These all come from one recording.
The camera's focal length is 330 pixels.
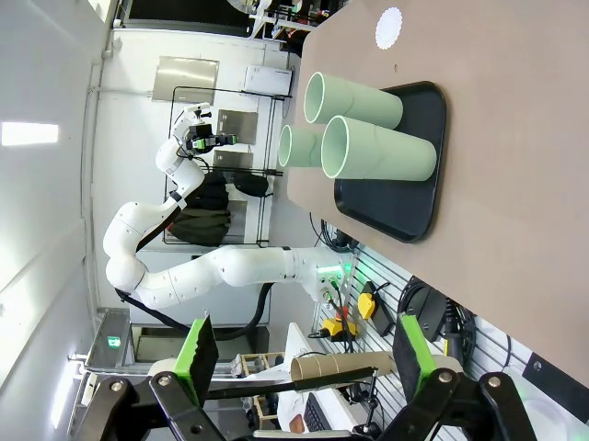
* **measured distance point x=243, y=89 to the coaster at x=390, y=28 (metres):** 3.87
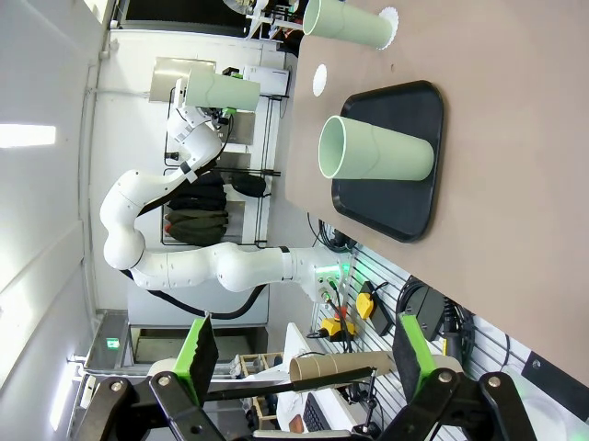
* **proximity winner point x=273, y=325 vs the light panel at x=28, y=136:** light panel at x=28, y=136
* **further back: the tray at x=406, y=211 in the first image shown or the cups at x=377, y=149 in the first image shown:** tray
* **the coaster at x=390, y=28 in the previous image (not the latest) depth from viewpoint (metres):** 0.56
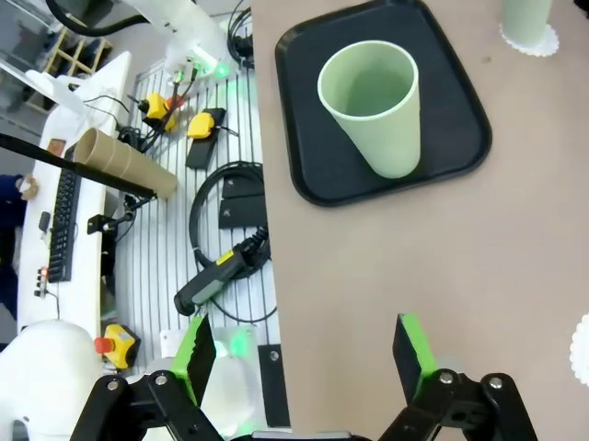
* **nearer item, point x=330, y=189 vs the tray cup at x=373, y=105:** tray cup at x=373, y=105
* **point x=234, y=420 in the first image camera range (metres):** 3.00
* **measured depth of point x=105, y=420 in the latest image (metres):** 0.07
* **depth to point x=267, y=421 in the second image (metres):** 2.64
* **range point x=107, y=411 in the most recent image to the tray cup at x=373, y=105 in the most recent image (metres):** 0.36
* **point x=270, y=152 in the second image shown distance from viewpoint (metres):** 4.35
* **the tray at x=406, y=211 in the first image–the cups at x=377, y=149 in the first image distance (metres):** 0.16
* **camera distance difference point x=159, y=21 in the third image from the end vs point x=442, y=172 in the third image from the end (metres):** 3.32
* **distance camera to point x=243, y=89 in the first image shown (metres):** 4.05
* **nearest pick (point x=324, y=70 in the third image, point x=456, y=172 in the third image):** point x=324, y=70 in the third image
